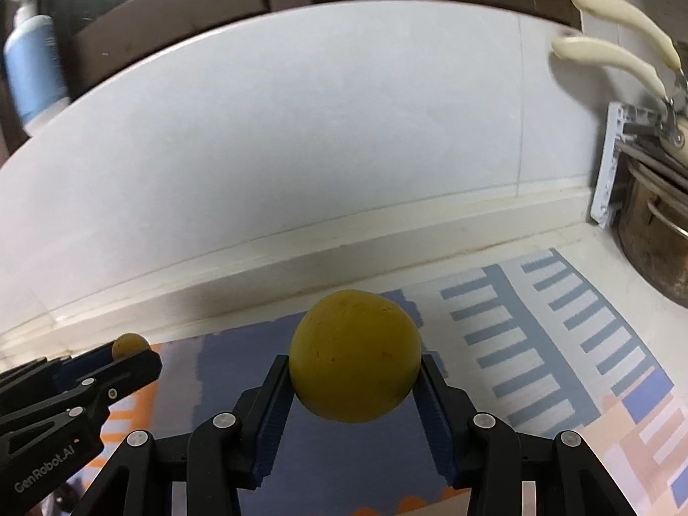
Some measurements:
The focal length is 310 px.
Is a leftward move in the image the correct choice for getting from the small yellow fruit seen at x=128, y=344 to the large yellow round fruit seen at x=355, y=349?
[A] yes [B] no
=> B
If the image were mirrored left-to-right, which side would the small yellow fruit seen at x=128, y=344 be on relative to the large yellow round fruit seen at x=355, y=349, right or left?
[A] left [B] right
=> B
